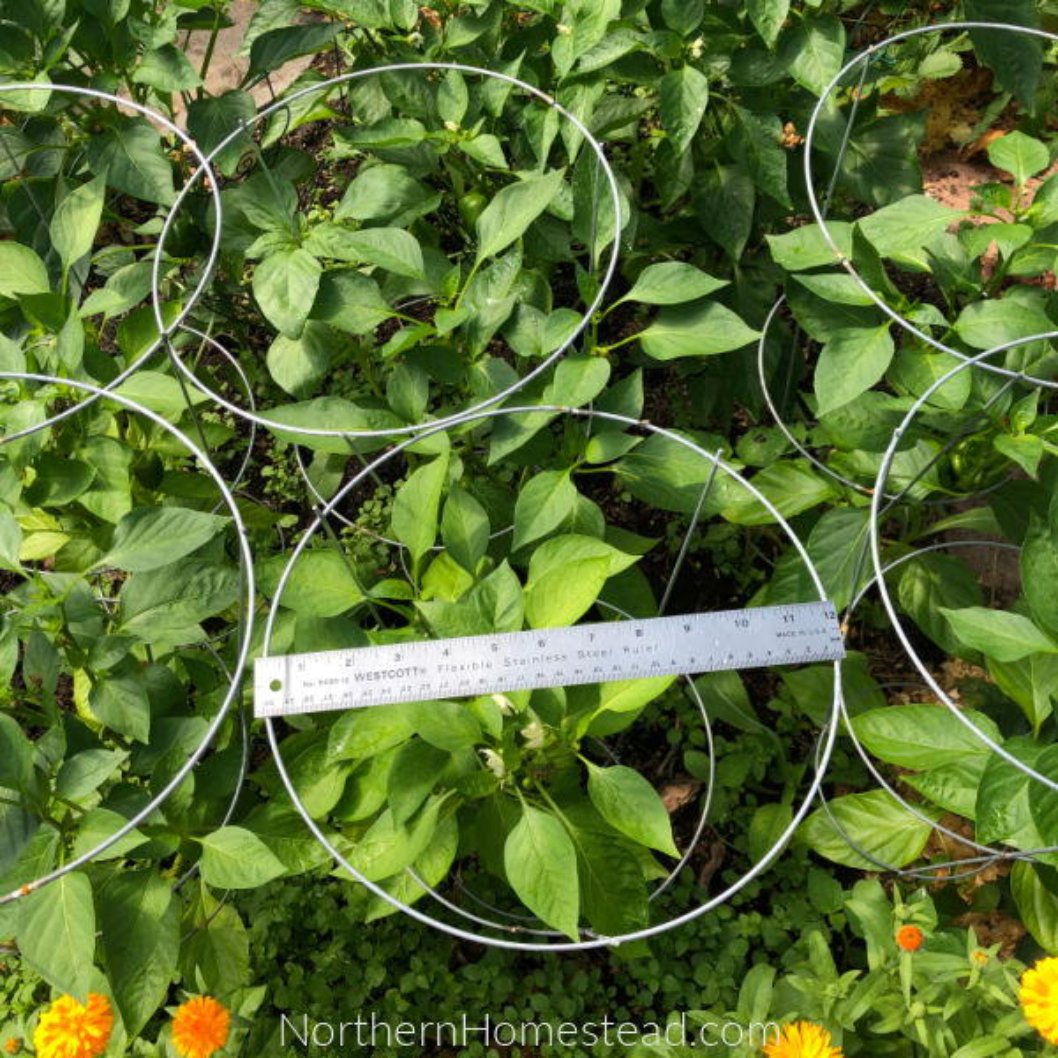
> Sanity check: how long is the green leaf seen at (140, 942) really (m)?
0.086
> Sanity check: how long is the metal ruler seen at (545, 656) really (m)?
0.305
> Across, is the green leaf seen at (140, 942) bigger than 0.02 m?
yep
> For a two-finger grasp, how wide is the metal ruler seen at (545, 656) (m)?
0.028
> What's the camera's distance to the green leaf seen at (140, 942) (m)?
0.731
